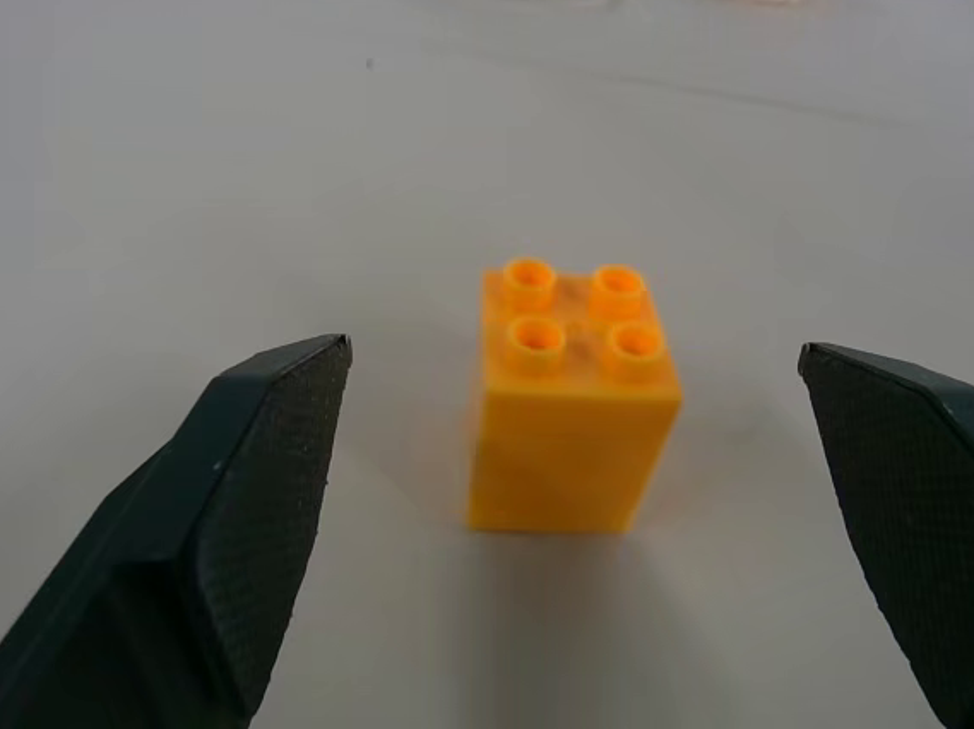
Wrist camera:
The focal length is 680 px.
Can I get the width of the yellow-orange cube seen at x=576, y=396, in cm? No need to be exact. 3 cm
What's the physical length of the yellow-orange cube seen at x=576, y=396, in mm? 48 mm
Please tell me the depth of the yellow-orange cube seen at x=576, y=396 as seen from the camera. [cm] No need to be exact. 10 cm
